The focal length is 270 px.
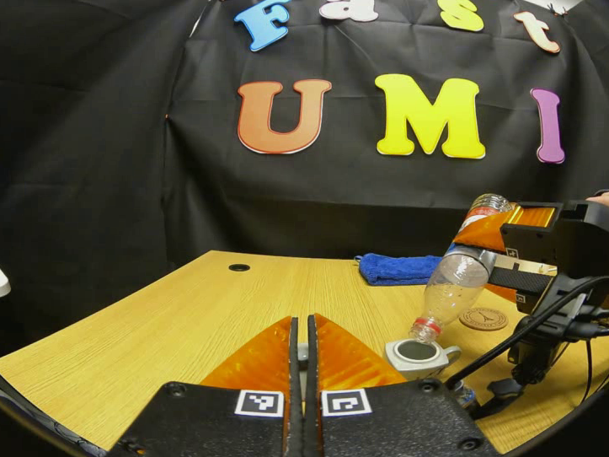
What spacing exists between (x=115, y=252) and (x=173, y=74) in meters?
0.735

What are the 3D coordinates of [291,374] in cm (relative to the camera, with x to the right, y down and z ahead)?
(-0.5, 6.5, 9.1)

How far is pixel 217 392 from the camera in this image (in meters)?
0.069

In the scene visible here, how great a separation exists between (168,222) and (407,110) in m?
0.862

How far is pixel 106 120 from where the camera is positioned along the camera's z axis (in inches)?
22.48

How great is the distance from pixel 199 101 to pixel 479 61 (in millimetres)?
1008

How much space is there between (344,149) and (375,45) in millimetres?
456

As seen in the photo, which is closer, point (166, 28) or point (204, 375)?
point (204, 375)

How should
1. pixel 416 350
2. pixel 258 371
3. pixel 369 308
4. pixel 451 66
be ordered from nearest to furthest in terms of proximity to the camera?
pixel 258 371, pixel 416 350, pixel 369 308, pixel 451 66

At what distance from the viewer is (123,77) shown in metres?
0.573

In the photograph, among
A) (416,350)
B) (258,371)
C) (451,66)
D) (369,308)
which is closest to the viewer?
(258,371)

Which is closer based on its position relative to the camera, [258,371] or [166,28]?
[258,371]

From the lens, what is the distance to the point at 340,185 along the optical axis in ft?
2.429

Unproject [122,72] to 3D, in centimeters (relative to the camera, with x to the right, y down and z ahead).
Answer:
(-57.9, -53.8, 56.2)

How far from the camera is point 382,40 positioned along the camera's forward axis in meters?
0.672

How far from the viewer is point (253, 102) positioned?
776 millimetres

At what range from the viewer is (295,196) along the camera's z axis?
2.504 ft

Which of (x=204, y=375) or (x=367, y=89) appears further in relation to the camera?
(x=367, y=89)

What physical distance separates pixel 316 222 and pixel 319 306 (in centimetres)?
36.5

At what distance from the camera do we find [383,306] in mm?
443

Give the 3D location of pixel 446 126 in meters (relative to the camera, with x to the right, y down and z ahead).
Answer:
(0.425, -0.334, 0.668)

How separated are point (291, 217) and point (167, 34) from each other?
36.56 inches

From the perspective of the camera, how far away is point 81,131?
0.504m
